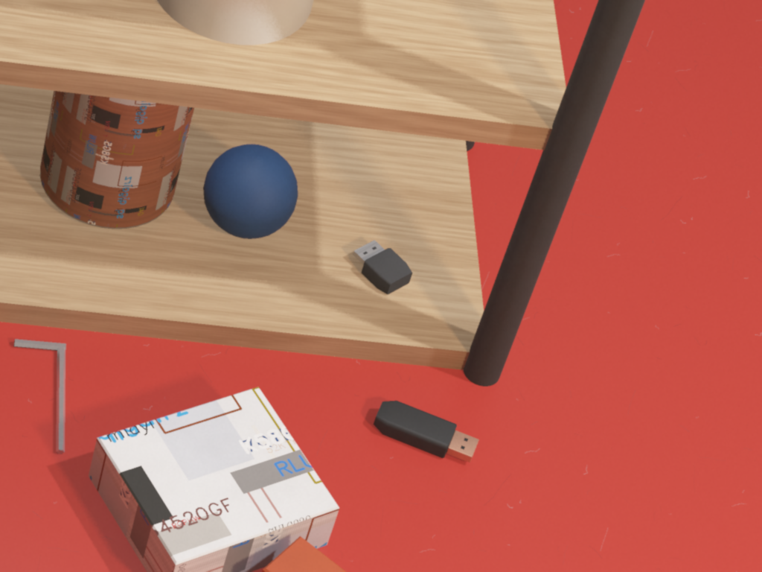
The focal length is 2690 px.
distance from camera to the hex key near (59, 383)?
A: 1.23 metres
B: 2.05 metres
A
Estimate how far from the lens the box near (212, 488) is.
A: 2.28 metres
B: 4.40 metres
C: 1.18 metres
C
How far off is the plug near (383, 267) from whoever took this picture?
A: 2.28 metres
B: 1.30 metres
B
